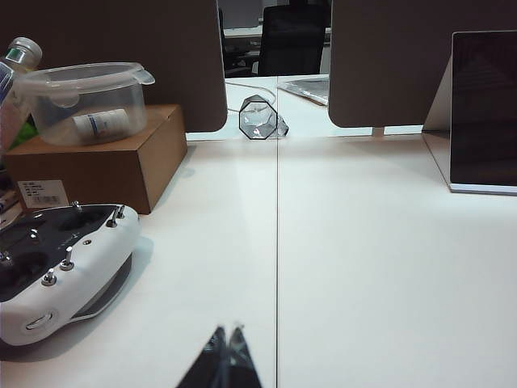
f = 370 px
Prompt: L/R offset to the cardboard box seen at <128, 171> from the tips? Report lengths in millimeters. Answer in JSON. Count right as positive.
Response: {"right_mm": -164}

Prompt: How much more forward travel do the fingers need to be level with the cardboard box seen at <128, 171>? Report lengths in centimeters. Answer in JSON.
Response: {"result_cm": 34.6}

